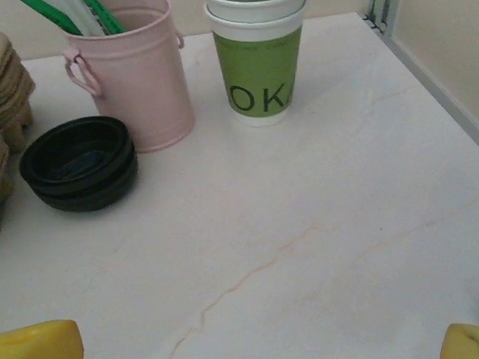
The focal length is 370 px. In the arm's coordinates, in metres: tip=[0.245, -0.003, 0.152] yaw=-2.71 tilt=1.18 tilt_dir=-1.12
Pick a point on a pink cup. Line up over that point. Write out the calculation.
Pink cup: at (131, 70)
Going straight down, the gripper lands: below the picture
Gap right in the picture ≈ -0.110 m
Gap up in the picture ≈ 0.244 m
Picture right, in the arm's axes = (cos(yaw), sin(yaw)) = (cos(-2.71), sin(-2.71)) = (-0.908, -0.418)
Picture up, in the arm's axes = (-sin(yaw), cos(yaw)) = (0.418, -0.908)
Move = gap right × picture right + gap up × picture up = -0.110 × (-0.908, -0.418) + 0.244 × (0.418, -0.908) = (0.202, -0.176) m
Goal = tip + move = (0.245, -0.003) + (0.202, -0.176) = (0.447, -0.179) m
Length of the move = √(0.202² + (-0.176)²) = 0.268 m
Already lined up (within 0.02 m)? 0.268 ≥ 0.02, so no
